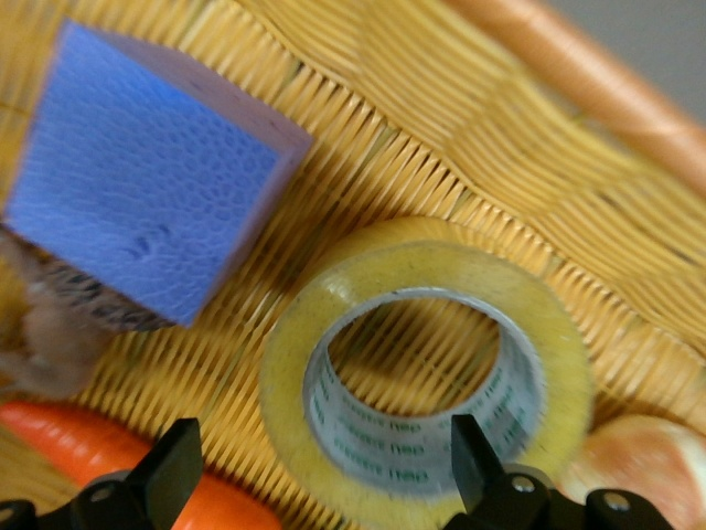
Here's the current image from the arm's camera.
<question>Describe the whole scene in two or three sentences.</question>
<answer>A yellow woven basket holds a blue-purple block, a roll of clear yellowish tape, an orange carrot-like object and a pale, rounded object that looks like an onion. A small brownish object is partly hidden beside the block at the left. Two black gripper fingers reach in from the bottom edge, and the image is somewhat blurry.</answer>
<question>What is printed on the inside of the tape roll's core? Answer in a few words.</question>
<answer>Rows of green lettering</answer>
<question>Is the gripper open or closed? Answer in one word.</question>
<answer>Open</answer>
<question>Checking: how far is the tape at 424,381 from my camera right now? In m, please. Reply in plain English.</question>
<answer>Approximately 0.183 meters.</answer>
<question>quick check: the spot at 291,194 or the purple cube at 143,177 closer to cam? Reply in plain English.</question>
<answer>The purple cube at 143,177 is in front.</answer>
